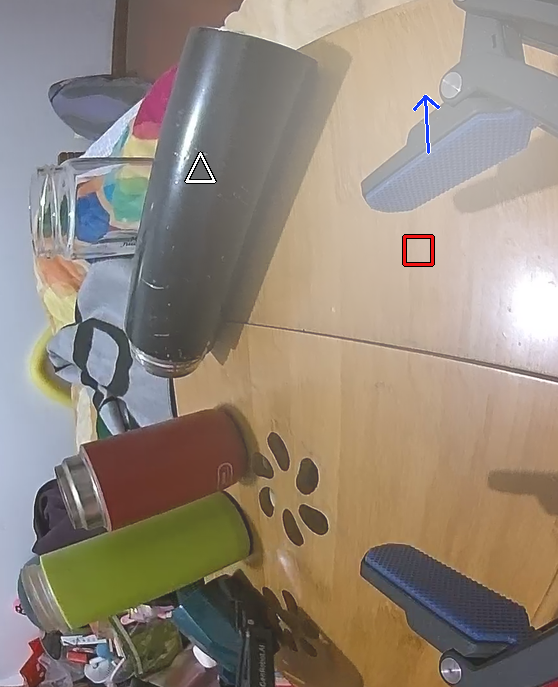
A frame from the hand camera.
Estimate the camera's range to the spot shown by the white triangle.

Approx. 16.9cm

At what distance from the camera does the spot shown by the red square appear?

Approx. 15.2cm

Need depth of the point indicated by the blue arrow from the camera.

Approx. 13.4cm

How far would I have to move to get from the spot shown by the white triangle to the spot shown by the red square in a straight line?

Approx. 10.3cm

